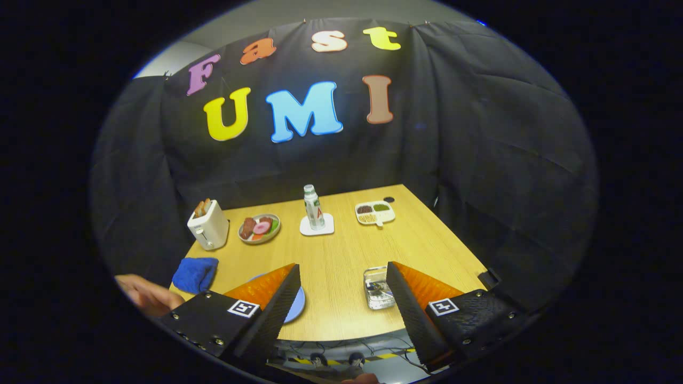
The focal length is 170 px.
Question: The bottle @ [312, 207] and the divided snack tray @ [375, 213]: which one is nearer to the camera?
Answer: It looks like the bottle is nearer.

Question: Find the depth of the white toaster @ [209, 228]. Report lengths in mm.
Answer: I'd estimate 535 millimetres.

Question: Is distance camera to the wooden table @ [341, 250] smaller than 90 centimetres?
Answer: Yes

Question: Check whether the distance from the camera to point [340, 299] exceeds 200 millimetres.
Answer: Yes

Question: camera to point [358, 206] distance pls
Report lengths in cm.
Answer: Somewhere near 79.8 centimetres.

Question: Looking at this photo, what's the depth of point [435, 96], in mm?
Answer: Estimated at 638 millimetres.

